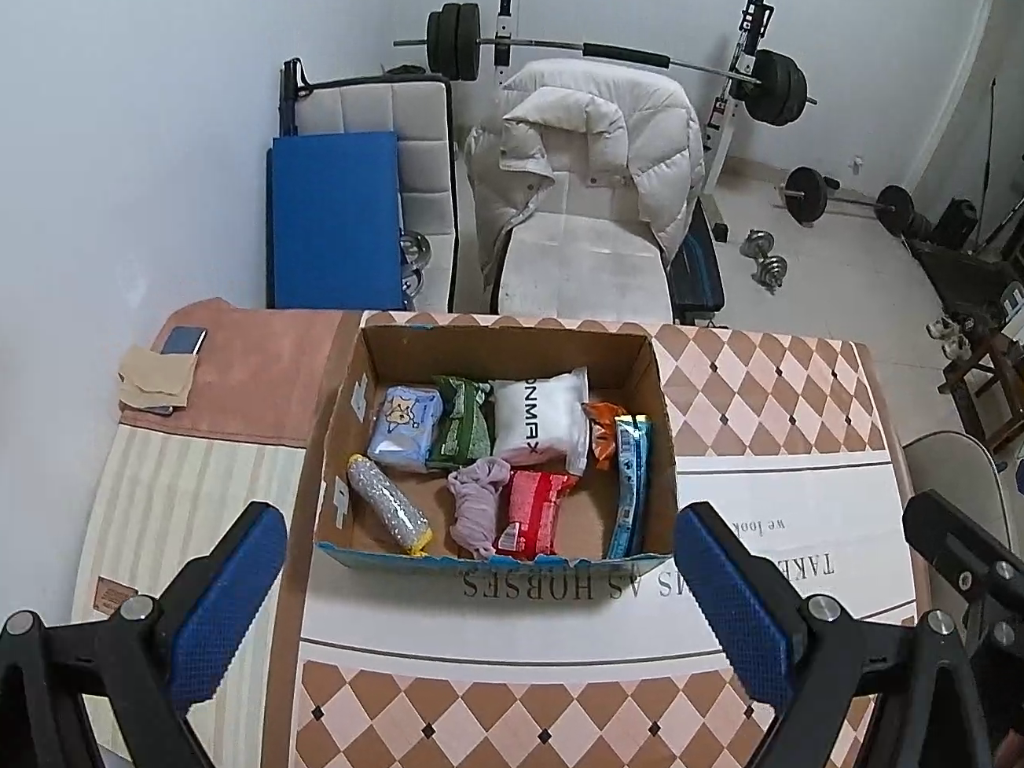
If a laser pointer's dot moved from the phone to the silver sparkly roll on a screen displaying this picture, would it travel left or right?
Right.

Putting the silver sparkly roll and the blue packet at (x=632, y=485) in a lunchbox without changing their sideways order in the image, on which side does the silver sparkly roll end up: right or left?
Left.

